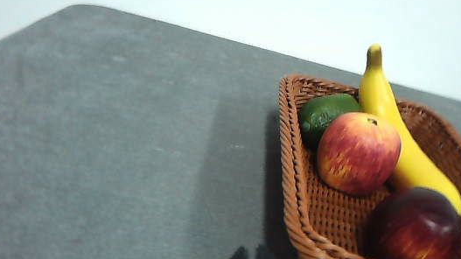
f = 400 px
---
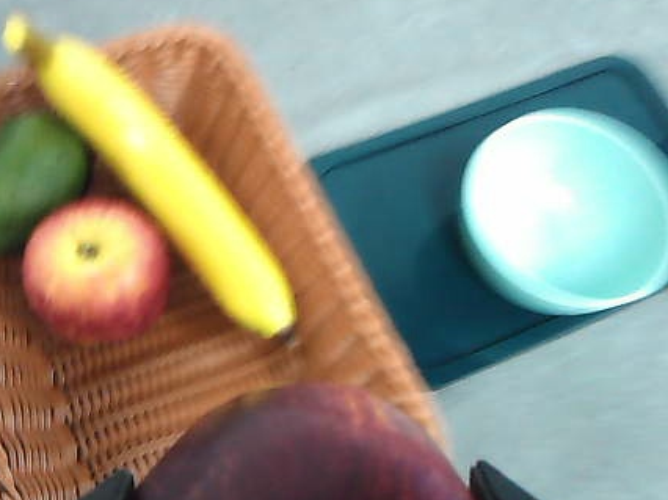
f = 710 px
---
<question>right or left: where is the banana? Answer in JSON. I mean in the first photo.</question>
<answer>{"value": "right"}</answer>
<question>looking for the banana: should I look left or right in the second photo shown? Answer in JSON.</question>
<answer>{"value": "left"}</answer>
